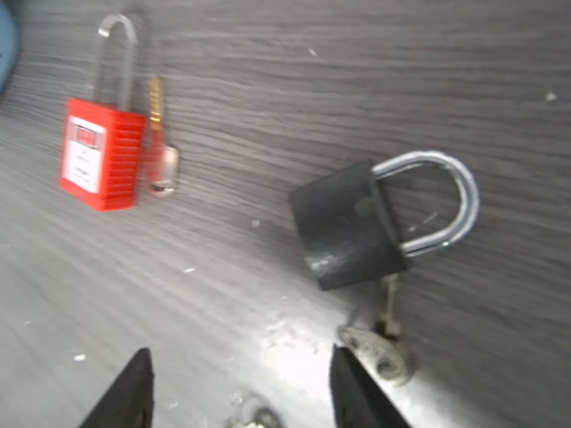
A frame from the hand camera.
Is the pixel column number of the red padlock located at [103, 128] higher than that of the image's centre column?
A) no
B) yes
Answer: A
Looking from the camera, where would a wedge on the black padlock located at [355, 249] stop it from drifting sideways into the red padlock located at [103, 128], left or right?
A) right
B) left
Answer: B
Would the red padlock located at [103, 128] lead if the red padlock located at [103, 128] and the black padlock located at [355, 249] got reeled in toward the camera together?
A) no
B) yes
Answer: A
